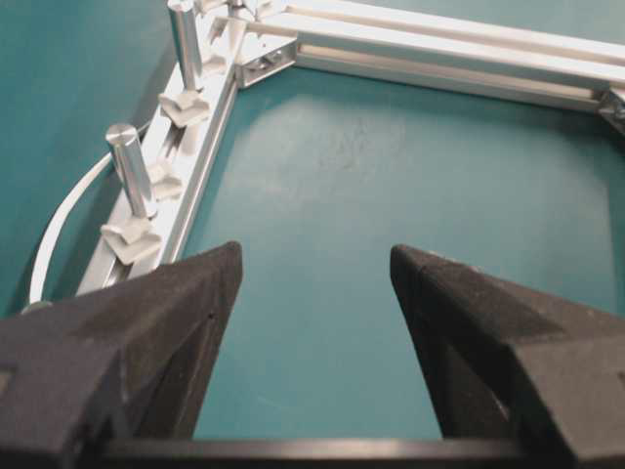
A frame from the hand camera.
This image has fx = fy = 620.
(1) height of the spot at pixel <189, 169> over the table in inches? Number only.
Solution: 1.2
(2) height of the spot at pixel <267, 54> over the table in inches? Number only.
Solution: 0.8
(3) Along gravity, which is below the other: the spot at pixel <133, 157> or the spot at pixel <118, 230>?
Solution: spot at pixel <118, 230>
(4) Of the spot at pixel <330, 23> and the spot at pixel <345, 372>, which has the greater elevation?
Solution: spot at pixel <330, 23>
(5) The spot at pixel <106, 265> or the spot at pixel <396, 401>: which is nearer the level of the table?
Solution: spot at pixel <396, 401>
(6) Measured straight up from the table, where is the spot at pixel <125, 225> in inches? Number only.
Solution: 1.4
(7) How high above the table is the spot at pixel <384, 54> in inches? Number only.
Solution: 0.7
